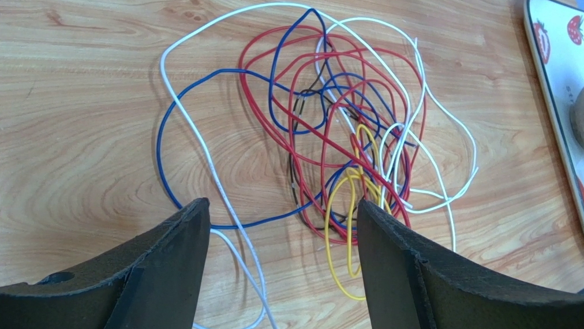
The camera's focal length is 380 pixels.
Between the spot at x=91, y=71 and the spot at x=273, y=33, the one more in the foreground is the spot at x=91, y=71.
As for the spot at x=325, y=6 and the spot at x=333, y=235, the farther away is the spot at x=325, y=6.
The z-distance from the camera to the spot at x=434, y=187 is 317 mm.
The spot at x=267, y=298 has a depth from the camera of 212 mm.
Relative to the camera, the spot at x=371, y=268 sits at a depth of 124 mm.
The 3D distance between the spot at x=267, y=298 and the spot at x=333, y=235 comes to 61 mm.
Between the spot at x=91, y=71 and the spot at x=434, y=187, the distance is 266 mm.
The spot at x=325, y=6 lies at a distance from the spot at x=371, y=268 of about 228 mm.
